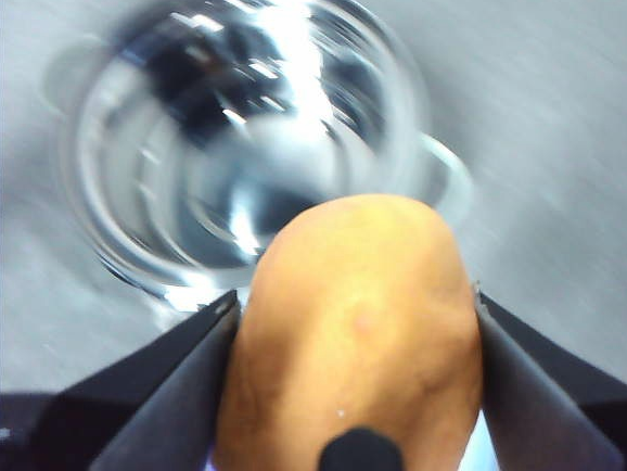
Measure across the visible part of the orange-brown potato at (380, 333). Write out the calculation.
Actual span ≈ 5.2 cm
Edge pixels: (238, 333), (478, 333)
Span in the image = 478 − 238 = 240 px
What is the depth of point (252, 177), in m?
0.43
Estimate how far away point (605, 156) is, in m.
0.44
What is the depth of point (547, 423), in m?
0.09
